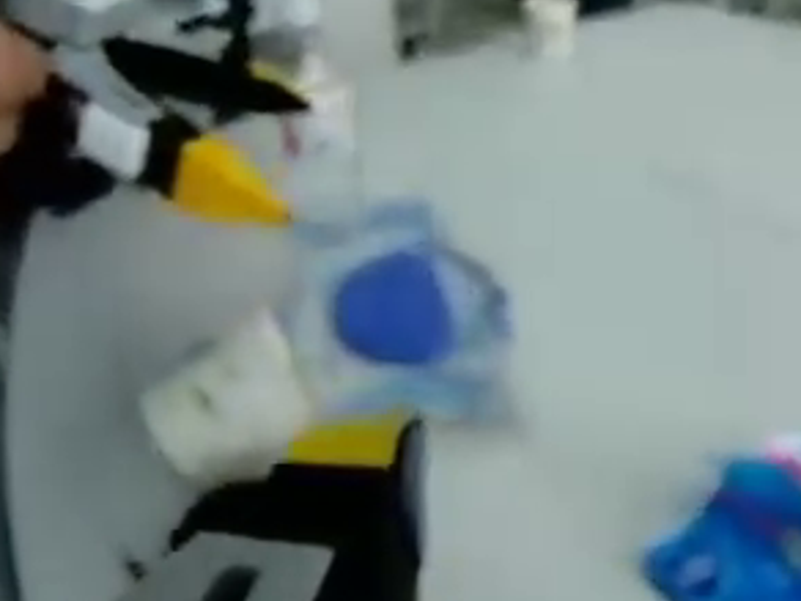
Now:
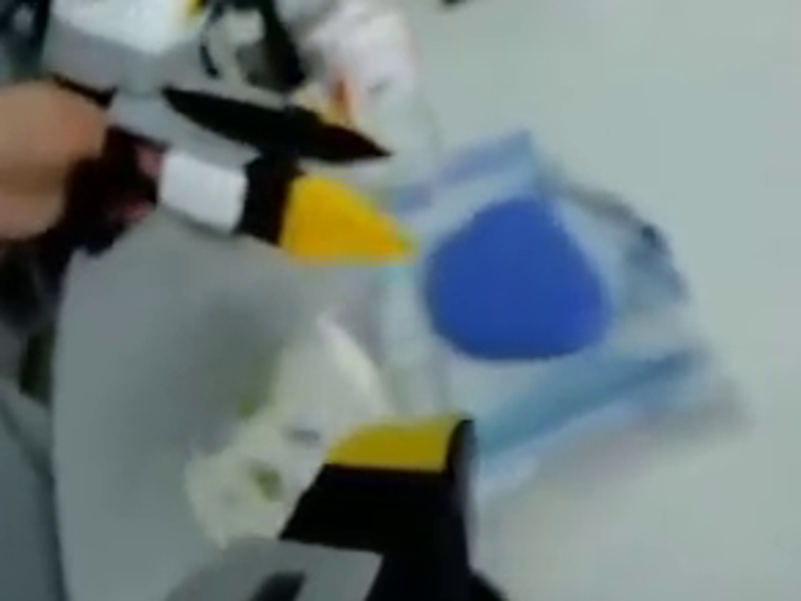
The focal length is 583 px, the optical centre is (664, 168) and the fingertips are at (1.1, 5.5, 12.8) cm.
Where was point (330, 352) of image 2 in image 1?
[261, 336]
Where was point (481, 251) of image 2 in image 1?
[377, 284]
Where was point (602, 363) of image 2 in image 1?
[439, 376]
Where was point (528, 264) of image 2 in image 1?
[406, 298]
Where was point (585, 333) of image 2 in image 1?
[434, 353]
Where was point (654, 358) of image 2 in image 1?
[477, 379]
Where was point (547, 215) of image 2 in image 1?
[427, 267]
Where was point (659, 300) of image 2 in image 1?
[492, 339]
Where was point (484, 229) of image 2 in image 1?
[381, 269]
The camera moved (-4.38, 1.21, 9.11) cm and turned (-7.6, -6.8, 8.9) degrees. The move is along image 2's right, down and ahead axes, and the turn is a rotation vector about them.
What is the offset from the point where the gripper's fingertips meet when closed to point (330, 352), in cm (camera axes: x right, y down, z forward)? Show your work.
In image 1: (261, 336)
Lens distortion: too large to triangulate
Depth by eye ≈ 15.1 cm
Right of the camera ≈ -10.2 cm
Down from the camera ≈ 5.6 cm
From the fingertips = (right, down, depth) - fingertips = (-10.2, 5.6, 15.1) - (1.1, 5.5, 12.8) = (-11.3, 0.1, 2.3) cm
Between the fingers? no
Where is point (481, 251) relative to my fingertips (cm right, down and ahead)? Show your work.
In image 1: (377, 284)
Lens distortion: too large to triangulate
Depth by eye ≈ 26.3 cm
Right of the camera ≈ -8.6 cm
Down from the camera ≈ 3.9 cm
From the fingertips = (right, down, depth) - fingertips = (-8.6, 3.9, 26.3) - (1.1, 5.5, 12.8) = (-9.7, -1.6, 13.5) cm
Between the fingers? no
